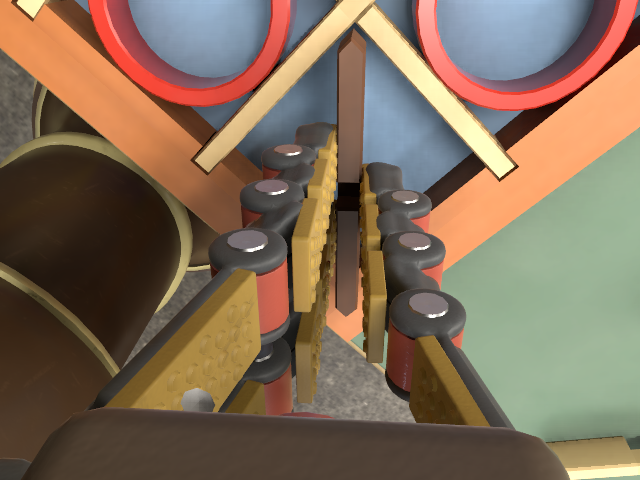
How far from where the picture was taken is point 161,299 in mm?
620

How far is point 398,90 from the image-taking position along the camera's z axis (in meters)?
0.209

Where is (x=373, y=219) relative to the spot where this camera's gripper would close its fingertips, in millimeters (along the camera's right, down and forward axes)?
(6, 4, -26)

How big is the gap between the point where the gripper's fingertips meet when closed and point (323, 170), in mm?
32

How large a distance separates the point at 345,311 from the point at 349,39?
0.093m

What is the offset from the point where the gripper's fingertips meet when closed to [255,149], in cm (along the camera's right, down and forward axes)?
(-3.5, -2.8, 5.6)

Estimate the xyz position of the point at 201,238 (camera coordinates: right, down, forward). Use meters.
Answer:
(-0.163, -0.002, 0.751)

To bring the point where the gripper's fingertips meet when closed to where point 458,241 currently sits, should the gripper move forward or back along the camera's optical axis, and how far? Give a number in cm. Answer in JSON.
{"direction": "forward", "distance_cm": 4.6}

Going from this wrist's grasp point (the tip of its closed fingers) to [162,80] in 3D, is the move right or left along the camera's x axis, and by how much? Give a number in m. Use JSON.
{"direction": "left", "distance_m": 0.065}

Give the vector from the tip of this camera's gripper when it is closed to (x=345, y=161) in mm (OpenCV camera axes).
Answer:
(-1, -16, 2)

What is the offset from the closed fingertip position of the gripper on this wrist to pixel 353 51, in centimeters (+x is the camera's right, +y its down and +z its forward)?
(0.1, -4.4, -1.4)

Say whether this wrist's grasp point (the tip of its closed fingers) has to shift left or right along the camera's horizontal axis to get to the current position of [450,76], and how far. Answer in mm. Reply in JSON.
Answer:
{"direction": "right", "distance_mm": 36}

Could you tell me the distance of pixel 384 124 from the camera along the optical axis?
8.49 inches

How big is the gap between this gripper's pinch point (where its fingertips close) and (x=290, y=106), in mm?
67

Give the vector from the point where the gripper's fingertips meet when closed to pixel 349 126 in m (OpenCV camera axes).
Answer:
(0.000, -0.025, -0.003)

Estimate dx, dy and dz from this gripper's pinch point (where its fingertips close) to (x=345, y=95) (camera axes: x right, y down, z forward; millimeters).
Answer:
(-1, -34, -7)

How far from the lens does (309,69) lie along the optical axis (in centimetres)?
20.8

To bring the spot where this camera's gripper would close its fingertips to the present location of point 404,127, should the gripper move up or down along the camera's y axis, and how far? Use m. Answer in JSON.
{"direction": "up", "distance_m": 0.035}
